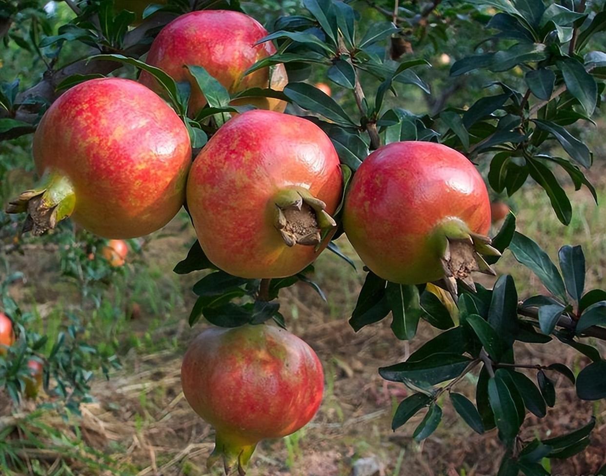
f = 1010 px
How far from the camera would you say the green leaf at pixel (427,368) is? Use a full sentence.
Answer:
From the lens, the green leaf at pixel (427,368) is about 0.683 m away.
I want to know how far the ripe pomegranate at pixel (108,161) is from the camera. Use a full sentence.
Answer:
The ripe pomegranate at pixel (108,161) sits 0.563 m from the camera.
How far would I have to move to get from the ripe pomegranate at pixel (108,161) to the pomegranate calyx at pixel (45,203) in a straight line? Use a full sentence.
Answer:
The vector from the ripe pomegranate at pixel (108,161) to the pomegranate calyx at pixel (45,203) has a length of 0.042 m.
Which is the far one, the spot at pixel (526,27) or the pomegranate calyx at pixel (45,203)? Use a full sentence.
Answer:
Given the spot at pixel (526,27) and the pomegranate calyx at pixel (45,203), the farther one from the lens is the spot at pixel (526,27).
